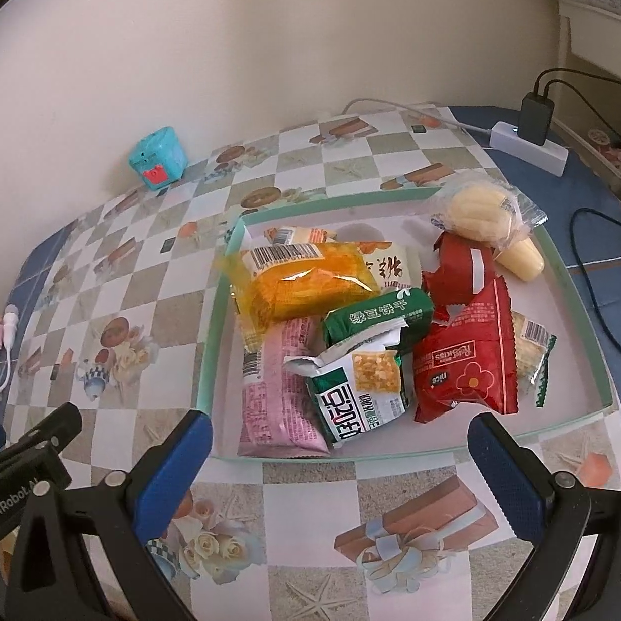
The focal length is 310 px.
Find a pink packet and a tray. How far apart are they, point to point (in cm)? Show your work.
Pink packet: at (280, 427), depth ≈ 17.8 cm
Tray: at (581, 391), depth ≈ 17.9 cm
Offset in the image plane ≈ 22.3 cm
Depth offset = 17.9 - 17.8 = 0.1 cm
Distance = √(offset in the image plane² + depth offset²) = √(22.3² + 0.1²) = 22.3 cm
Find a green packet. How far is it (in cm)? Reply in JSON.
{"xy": [355, 384], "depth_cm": 16.7}
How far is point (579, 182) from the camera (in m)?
0.296
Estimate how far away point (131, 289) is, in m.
0.324
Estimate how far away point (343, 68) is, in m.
0.381
